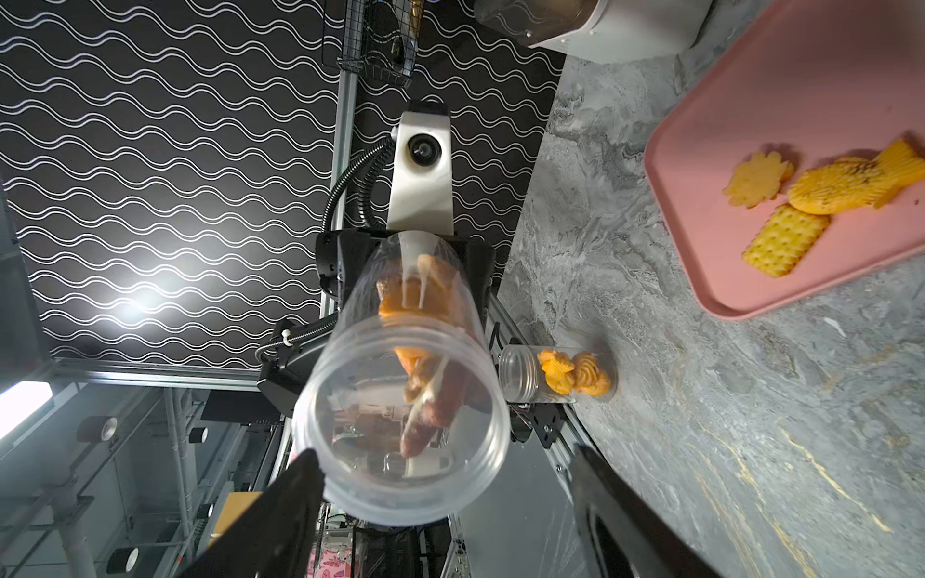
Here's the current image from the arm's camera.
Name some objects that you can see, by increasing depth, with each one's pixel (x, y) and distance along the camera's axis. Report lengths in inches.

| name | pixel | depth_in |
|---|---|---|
| yellow square cracker | [789, 232] | 9.5 |
| yellow square cracker | [756, 180] | 10.3 |
| yellow flower-shaped cookie | [602, 385] | 15.5 |
| orange snack | [591, 379] | 15.6 |
| yellow flower-shaped cookie | [586, 367] | 15.8 |
| orange snack | [557, 367] | 15.8 |
| yellow flower-shaped cookie | [563, 384] | 15.9 |
| yellow flower-shaped cookie | [550, 361] | 16.0 |
| black wire basket | [380, 37] | 22.6 |

